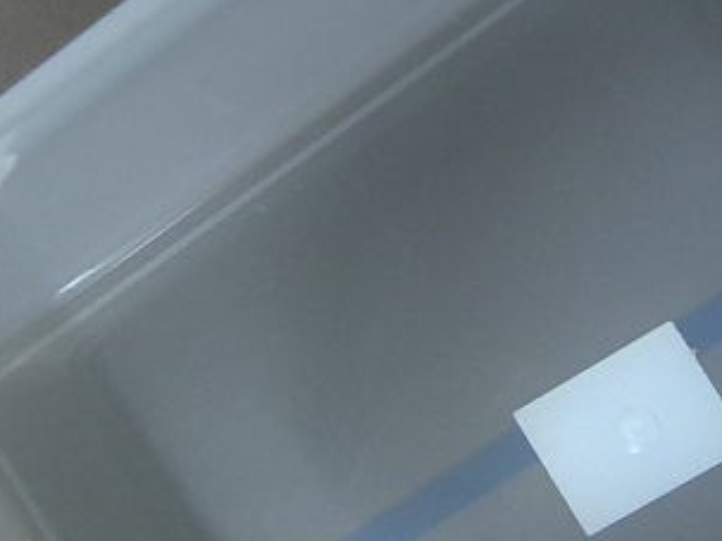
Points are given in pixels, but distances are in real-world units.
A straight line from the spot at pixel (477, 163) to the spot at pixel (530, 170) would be 1.3 cm long.
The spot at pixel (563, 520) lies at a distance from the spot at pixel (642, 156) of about 9.1 cm.
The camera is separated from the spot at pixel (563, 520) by 27.0 cm.
